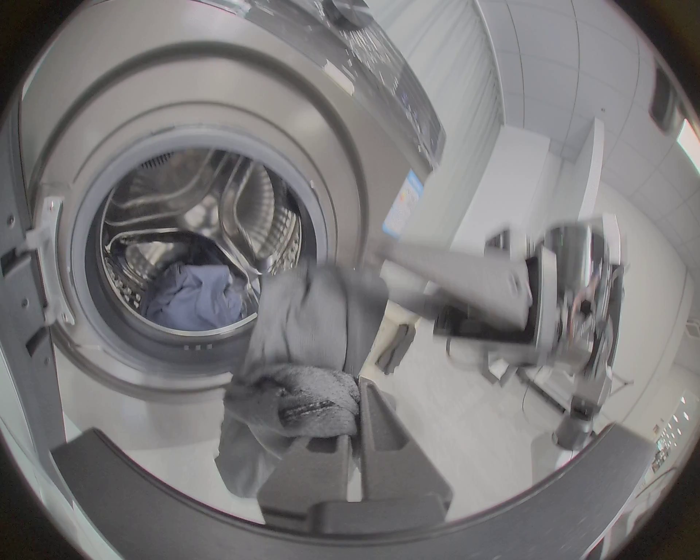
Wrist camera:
**Question:** Depth-wise, which is further back, the surface at (413, 158) or the surface at (458, 232)? Format: JSON
**Answer:** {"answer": "surface at (458, 232)"}

**Question:** Where along the depth axis is the surface at (491, 409), counting from the camera? [inches] Format: JSON
**Answer:** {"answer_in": 37.6}

**Question:** The surface at (199, 405) is how far from the camera? [inches] Format: JSON
**Answer:** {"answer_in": 9.8}

